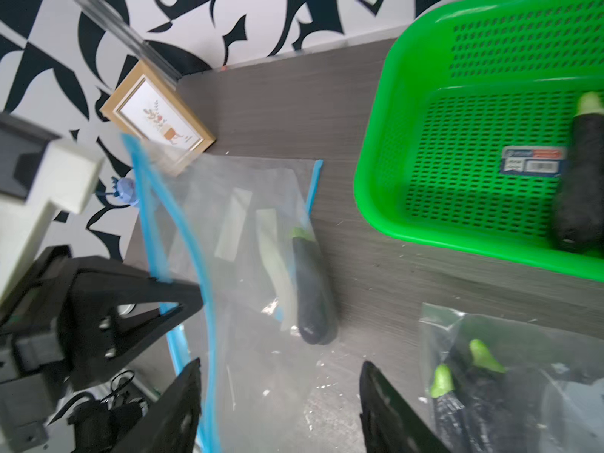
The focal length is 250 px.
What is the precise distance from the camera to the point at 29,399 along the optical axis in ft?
0.350

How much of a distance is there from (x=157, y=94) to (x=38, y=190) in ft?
1.631

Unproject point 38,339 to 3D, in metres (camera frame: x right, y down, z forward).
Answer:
(-0.120, 0.048, 0.105)

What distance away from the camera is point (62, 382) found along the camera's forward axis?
12.5 cm

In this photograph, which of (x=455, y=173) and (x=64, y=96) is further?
(x=64, y=96)

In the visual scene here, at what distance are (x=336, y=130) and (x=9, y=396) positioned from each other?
0.460 metres

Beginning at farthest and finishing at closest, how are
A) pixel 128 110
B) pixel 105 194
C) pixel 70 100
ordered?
1. pixel 105 194
2. pixel 70 100
3. pixel 128 110

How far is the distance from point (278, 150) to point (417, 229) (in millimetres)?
316

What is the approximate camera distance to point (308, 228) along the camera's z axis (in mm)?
431

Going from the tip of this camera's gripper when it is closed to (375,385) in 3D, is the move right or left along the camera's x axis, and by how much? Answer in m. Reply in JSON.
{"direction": "right", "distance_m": 0.030}

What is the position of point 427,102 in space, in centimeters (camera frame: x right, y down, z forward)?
(17.9, -16.7, 38.2)

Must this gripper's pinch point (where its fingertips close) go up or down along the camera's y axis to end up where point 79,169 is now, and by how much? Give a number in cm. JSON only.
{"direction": "up", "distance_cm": 7.7}

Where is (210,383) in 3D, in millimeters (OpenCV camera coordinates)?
(-29, 46, 78)

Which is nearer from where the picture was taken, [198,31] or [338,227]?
[338,227]

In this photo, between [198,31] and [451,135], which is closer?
[451,135]

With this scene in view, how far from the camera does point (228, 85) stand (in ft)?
2.011

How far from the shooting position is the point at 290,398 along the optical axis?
38.6cm

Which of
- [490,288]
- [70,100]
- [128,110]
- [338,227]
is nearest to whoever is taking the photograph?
[490,288]

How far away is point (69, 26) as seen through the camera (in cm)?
53.6

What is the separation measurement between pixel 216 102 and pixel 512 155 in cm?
58.7

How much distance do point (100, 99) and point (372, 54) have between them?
2.131 feet

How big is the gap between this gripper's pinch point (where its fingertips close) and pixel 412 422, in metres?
0.045

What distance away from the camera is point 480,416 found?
0.239 metres

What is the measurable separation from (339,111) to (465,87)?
0.182m

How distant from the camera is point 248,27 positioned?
0.534 meters

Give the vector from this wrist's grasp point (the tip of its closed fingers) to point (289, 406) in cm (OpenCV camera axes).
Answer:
(-1.4, 20.5, 29.0)

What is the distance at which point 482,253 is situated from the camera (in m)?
0.244
